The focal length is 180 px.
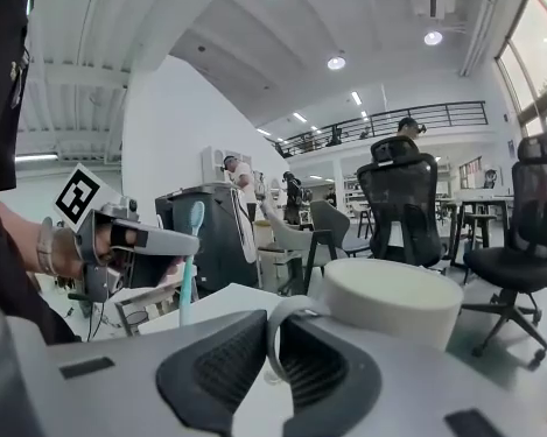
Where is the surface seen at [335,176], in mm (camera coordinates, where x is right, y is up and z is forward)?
(2123, 1457, 5811)

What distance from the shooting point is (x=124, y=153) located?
1.181 metres

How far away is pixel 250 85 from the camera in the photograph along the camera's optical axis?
5406 millimetres

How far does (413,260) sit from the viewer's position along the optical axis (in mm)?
853

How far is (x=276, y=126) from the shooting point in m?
6.725

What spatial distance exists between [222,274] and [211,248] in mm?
229

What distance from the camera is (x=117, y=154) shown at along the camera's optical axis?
9.283 feet

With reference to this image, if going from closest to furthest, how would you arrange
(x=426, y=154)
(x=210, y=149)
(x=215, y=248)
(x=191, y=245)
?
1. (x=191, y=245)
2. (x=426, y=154)
3. (x=215, y=248)
4. (x=210, y=149)

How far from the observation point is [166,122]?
2199 millimetres

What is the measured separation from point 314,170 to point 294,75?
3441 mm

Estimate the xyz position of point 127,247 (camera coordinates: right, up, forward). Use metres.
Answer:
(-0.167, -0.032, 0.166)

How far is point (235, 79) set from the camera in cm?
508.5

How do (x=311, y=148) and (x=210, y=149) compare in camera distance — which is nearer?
(x=210, y=149)

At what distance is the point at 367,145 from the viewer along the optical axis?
5.077 metres

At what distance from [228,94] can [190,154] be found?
4418mm

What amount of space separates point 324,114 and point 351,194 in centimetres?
329.4

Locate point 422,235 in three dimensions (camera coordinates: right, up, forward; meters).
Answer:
(0.885, -0.096, 0.856)

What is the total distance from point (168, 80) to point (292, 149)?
16.979 feet

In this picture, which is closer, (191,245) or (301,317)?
(301,317)

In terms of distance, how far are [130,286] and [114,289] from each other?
3.3 cm

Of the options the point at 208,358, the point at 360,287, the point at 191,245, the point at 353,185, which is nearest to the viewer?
the point at 208,358

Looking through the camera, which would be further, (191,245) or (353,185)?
(353,185)

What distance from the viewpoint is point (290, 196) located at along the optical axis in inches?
147.48
